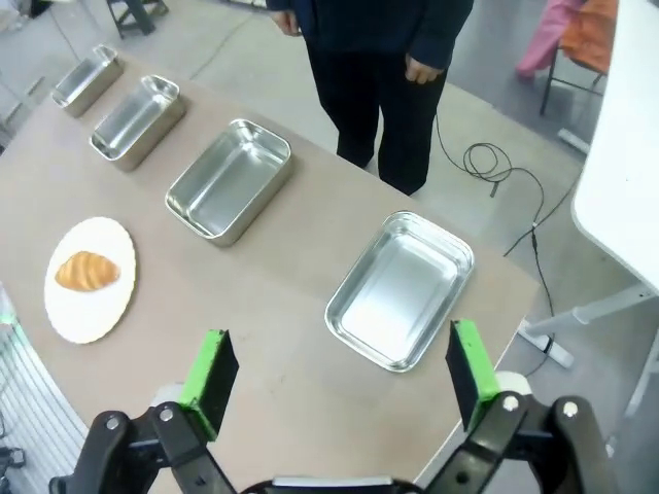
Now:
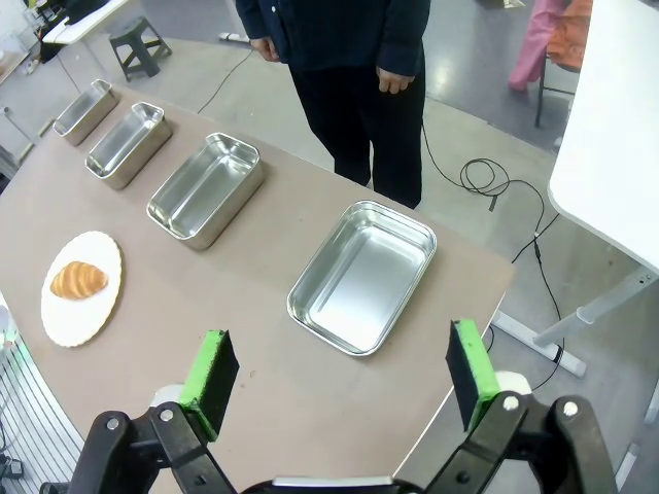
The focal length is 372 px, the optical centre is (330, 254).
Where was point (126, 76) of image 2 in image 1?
[120, 34]
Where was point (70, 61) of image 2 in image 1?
[64, 18]
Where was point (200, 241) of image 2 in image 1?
[225, 238]
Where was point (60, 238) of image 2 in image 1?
[62, 221]
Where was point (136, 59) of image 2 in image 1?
[131, 16]
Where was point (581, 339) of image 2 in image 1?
[571, 332]
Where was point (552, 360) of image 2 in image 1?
[542, 351]
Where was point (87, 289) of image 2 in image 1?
[97, 282]
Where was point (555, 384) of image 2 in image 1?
[544, 374]
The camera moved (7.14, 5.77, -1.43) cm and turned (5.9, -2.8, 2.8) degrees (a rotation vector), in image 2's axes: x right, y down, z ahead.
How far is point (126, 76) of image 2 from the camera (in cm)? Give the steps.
Match in image 1: (120, 34)
Lens distortion: too large to triangulate
Depth ~ 245.8 cm
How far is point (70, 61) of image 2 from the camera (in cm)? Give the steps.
Match in image 1: (64, 18)
Lens distortion: too large to triangulate
Depth ~ 306.1 cm
